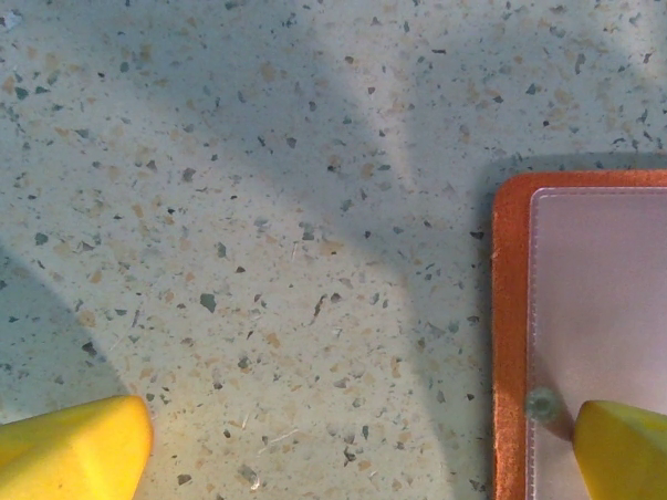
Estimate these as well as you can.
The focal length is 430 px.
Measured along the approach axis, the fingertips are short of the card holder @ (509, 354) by 1.3 centimeters.
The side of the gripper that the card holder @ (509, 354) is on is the right.
